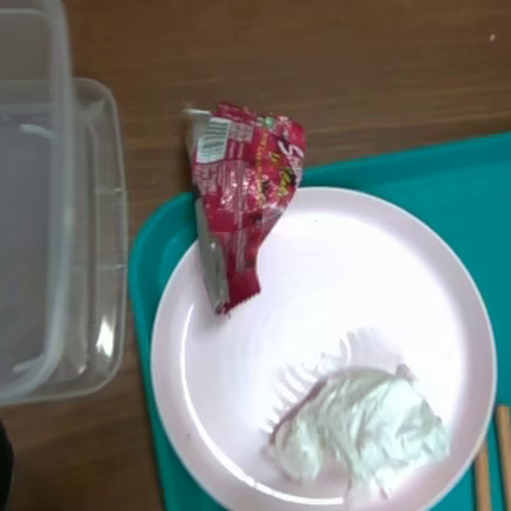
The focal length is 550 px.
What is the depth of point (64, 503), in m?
0.28
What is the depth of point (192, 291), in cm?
30.0
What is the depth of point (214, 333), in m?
0.30
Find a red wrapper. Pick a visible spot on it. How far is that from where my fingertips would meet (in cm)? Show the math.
Where the fingertips would meet: pixel (268, 447), depth ≈ 9.5 cm
Red wrapper: pixel (247, 145), depth ≈ 30.9 cm
Ahead = object depth - fingertip depth = 30.9 - 9.5 = 21.4 cm
Right of the fingertips ≈ -1.4 cm
Down from the fingertips ≈ -9.5 cm
Straight-line distance = sqrt(ahead^2 + right^2 + down^2) = sqrt(21.4^2 + (-1.4)^2 + (-9.5)^2) = 23.5 cm
